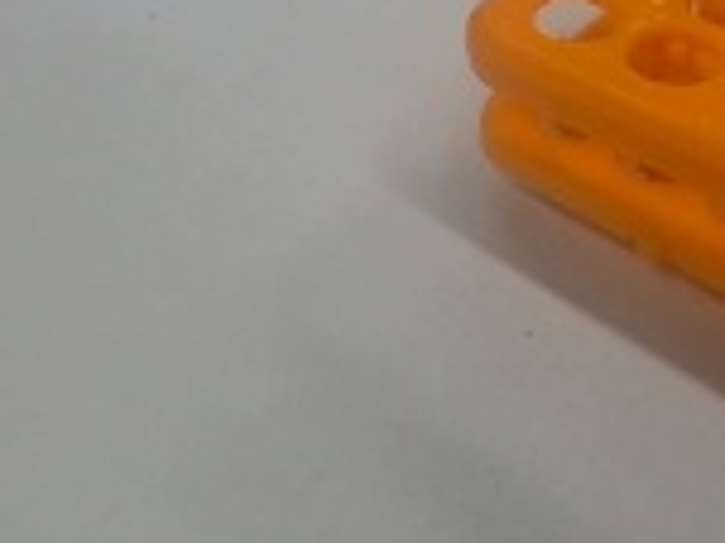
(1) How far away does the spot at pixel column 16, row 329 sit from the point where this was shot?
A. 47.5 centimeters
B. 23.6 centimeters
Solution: B
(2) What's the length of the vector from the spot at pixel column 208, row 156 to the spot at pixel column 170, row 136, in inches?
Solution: 0.5 inches.
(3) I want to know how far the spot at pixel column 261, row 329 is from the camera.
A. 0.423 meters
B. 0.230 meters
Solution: B
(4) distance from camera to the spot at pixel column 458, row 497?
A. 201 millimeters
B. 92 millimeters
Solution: A
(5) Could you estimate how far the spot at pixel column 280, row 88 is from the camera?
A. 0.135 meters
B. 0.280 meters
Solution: B
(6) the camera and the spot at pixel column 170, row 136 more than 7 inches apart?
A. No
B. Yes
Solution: B
